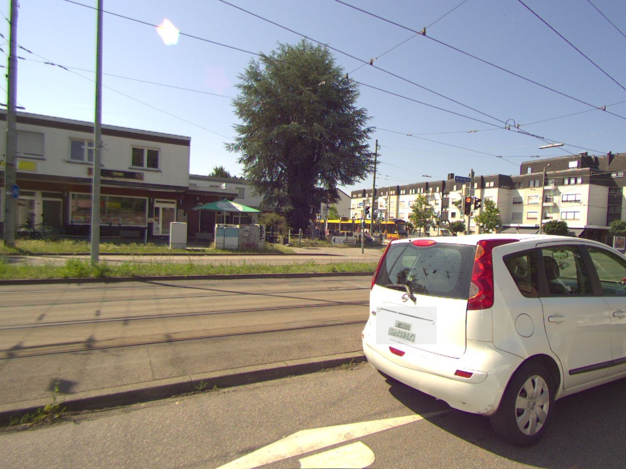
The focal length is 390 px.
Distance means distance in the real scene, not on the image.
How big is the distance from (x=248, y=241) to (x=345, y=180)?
16363 millimetres

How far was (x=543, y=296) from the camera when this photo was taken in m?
2.95

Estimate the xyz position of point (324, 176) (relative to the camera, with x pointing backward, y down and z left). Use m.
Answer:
(-35.71, -5.21, -1.05)

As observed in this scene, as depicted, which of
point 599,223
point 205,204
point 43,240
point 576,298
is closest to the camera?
point 576,298

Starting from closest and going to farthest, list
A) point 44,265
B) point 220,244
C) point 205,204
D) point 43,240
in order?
point 44,265, point 43,240, point 220,244, point 205,204

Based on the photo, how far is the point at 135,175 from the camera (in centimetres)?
2529

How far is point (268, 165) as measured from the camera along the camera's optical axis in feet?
129

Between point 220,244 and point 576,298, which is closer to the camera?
point 576,298

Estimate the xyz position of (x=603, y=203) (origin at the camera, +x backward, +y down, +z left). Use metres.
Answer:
(-61.56, -4.95, -48.57)

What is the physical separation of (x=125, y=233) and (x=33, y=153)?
6968mm

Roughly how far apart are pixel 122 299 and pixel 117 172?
20142mm

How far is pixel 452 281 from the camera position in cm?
287

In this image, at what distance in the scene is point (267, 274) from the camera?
1127 cm

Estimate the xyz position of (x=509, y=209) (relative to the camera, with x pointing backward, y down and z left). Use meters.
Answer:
(-70.65, -4.54, -37.10)

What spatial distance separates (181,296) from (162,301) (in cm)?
78

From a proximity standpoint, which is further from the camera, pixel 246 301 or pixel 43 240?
pixel 43 240

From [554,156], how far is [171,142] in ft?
218

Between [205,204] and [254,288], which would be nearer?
[254,288]

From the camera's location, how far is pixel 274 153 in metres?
36.3

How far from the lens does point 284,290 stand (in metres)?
8.83

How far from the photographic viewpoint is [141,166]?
84.5ft

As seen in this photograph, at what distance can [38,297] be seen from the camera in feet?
24.1

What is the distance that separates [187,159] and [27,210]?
11.2 metres
